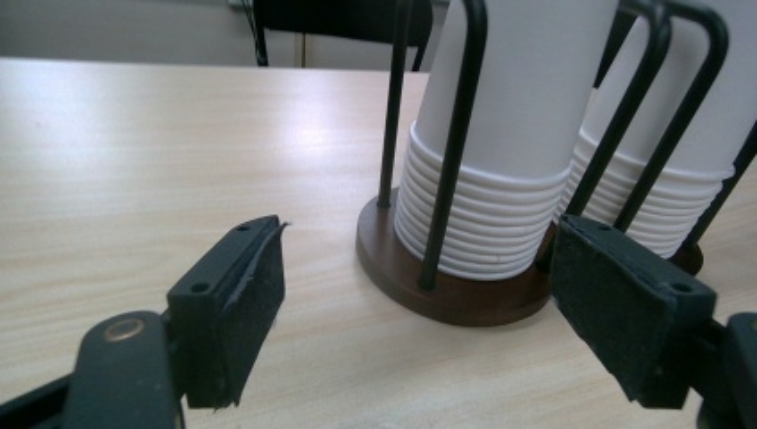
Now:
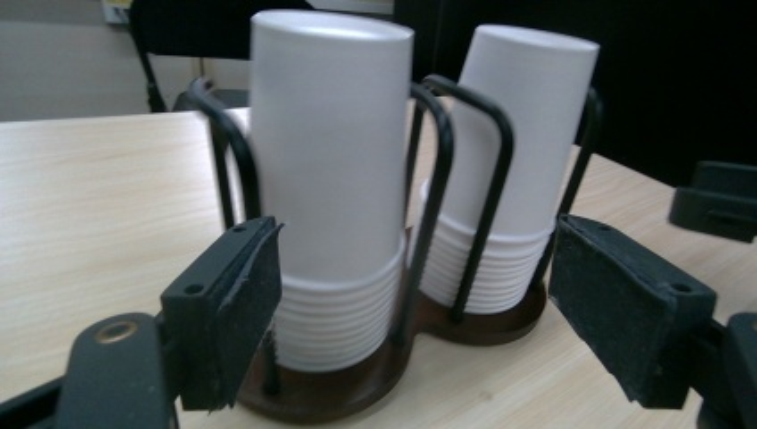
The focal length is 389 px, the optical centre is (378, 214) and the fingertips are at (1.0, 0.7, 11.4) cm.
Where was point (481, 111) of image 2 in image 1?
[691, 20]
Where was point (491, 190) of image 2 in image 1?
[680, 111]
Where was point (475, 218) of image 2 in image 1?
[650, 148]
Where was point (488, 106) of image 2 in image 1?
[702, 10]
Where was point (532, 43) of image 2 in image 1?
out of view
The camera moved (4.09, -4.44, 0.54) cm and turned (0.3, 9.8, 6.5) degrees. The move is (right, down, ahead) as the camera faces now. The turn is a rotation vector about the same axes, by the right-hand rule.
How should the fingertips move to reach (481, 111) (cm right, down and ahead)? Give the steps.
Match in image 1: (691, 20)
Lens distortion: small
Without the rotation = (691, 20) rotated by (-0.3, -9.8, -6.5) degrees = (573, 16)
Parallax in y = 16 - 111 = -95 px
Pixels from centre = 16 - 214 = -198 px
Depth = (focal length * move down - pixels from centre * move ahead) / parallax = (389 * (-4.44) - (-198) * 0.54) / (-95) = (-1727.16 - (-106.92)) / (-95) = -1620.24 / (-95) = 17.1 cm
Right of the camera = (x - centre x) * depth / focal length = (481 - 378) * 17.1 / 389 = 4.5 cm
Down from the camera = (y - centre y) * depth / focal length = (111 - 214) * 17.1 / 389 = -4.5 cm
From the fingertips = (right, down, depth) - fingertips = (4.5, -4.5, 17.1) - (1.0, 0.7, 11.4) = (3.5, -5.2, 5.7) cm
Between the fingers? no
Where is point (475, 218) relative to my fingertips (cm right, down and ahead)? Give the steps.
Match in image 1: (650, 148)
Lens distortion: small
Without the rotation = (650, 148) rotated by (-0.3, -9.8, -6.5) degrees = (553, 132)
Parallax in y = 132 - 218 = -86 px
Pixels from centre = 132 - 214 = -82 px
Depth = (focal length * move down - pixels from centre * move ahead) / parallax = (389 * (-4.44) - (-82) * 0.54) / (-86) = (-1727.16 - (-44.28)) / (-86) = -1682.88 / (-86) = 19.6 cm
Right of the camera = (x - centre x) * depth / focal length = (475 - 378) * 19.6 / 389 = 4.9 cm
Down from the camera = (y - centre y) * depth / focal length = (218 - 214) * 19.6 / 389 = 0.2 cm
From the fingertips = (right, down, depth) - fingertips = (4.9, 0.2, 19.6) - (1.0, 0.7, 11.4) = (3.9, -0.5, 8.2) cm
Between the fingers? no
